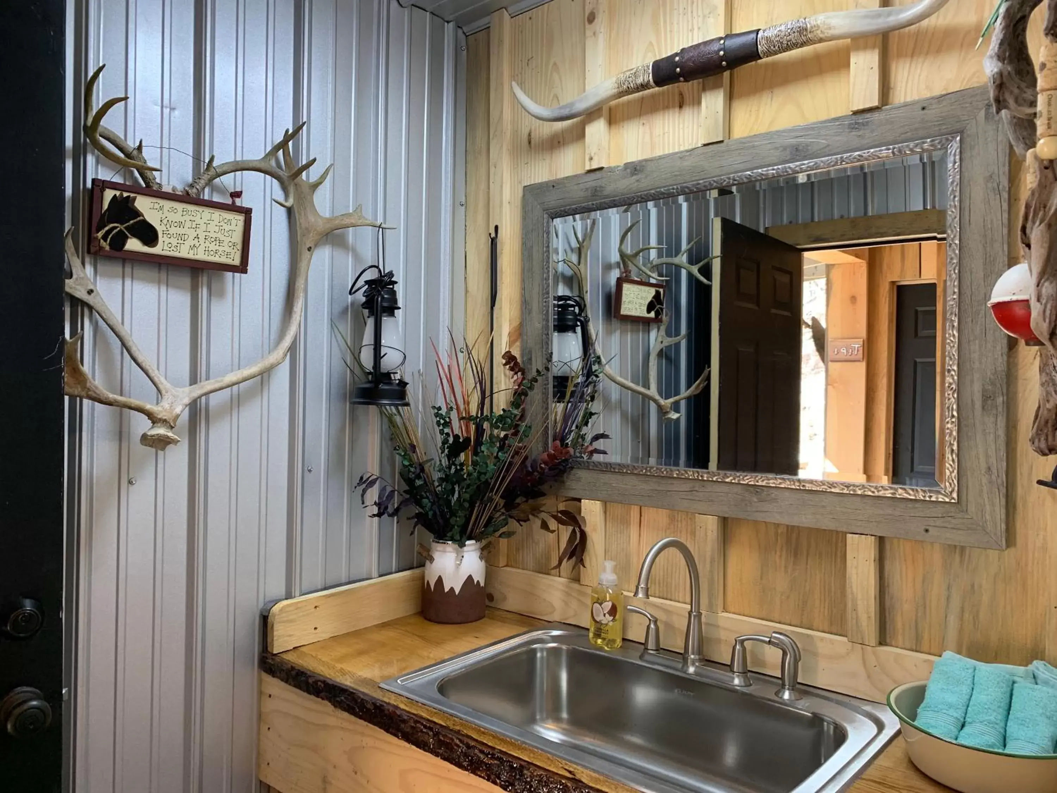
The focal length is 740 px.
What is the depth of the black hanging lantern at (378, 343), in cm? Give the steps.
Endpoints: (377, 265), (380, 405)
True size ≈ 31.1 cm
Apparent size = sqrt((380 - 377)^2 + (405 - 265)^2) = 140 px
Depth = focal length * true size / apparent size = 740 * 31.1 / 140 = 164.4 cm
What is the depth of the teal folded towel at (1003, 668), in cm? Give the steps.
Endpoints: (939, 657), (1033, 676)
True size ≈ 14.4 cm
Apparent size = sqrt((1033 - 939)^2 + (676 - 657)^2) = 96 px
Depth = focal length * true size / apparent size = 740 * 14.4 / 96 = 111.0 cm
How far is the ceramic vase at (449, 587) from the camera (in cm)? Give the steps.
Endpoints: (452, 543), (452, 624)
True size ≈ 18.8 cm
Apparent size = 624 - 543 = 81 px
Depth = focal length * true size / apparent size = 740 * 18.8 / 81 = 171.8 cm
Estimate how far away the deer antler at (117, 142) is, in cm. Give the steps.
Endpoints: (101, 64), (156, 188)
True size ≈ 23.0 cm
Apparent size = sqrt((156 - 101)^2 + (188 - 64)^2) = 136 px
Depth = focal length * true size / apparent size = 740 * 23.0 / 136 = 125.1 cm
